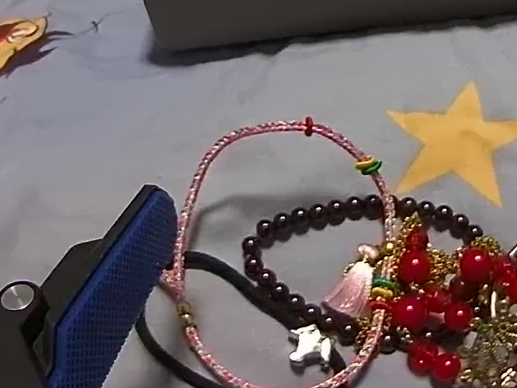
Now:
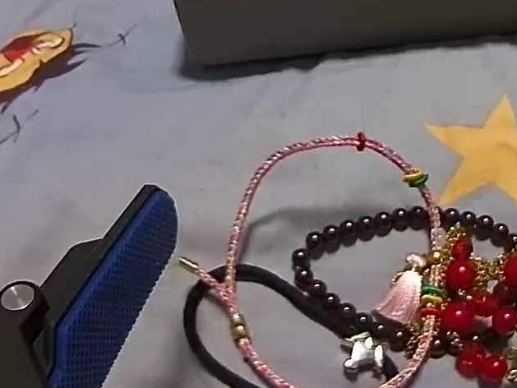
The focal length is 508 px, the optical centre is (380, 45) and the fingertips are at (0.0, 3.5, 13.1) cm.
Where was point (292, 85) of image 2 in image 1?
[256, 70]
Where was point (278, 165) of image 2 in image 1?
[227, 150]
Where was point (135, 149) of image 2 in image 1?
[103, 137]
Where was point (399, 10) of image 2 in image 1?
out of view
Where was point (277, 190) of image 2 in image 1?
[228, 176]
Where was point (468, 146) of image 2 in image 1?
[429, 133]
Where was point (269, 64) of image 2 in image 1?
[236, 49]
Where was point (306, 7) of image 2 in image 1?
out of view
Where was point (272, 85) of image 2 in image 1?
[236, 71]
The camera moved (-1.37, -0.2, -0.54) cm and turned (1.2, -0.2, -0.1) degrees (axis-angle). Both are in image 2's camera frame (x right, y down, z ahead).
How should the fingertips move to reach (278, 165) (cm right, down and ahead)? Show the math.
Same point in image 1: (227, 150)
Lens distortion: too large to triangulate
Estimated depth: about 16.7 cm
Right of the camera: about -3.5 cm
Down from the camera: about 4.1 cm
From the fingertips = (right, down, depth) - fingertips = (-3.5, 4.1, 16.7) - (0.0, 3.5, 13.1) = (-3.5, 0.6, 3.6) cm
If I closed now, would that point be between the fingertips? no
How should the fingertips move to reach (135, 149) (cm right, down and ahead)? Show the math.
Same point in image 1: (103, 137)
Lens distortion: too large to triangulate
Estimated depth: about 17.0 cm
Right of the camera: about -9.1 cm
Down from the camera: about 3.8 cm
From the fingertips = (right, down, depth) - fingertips = (-9.1, 3.8, 17.0) - (0.0, 3.5, 13.1) = (-9.1, 0.3, 3.9) cm
If I closed now, would that point be between the fingertips? no
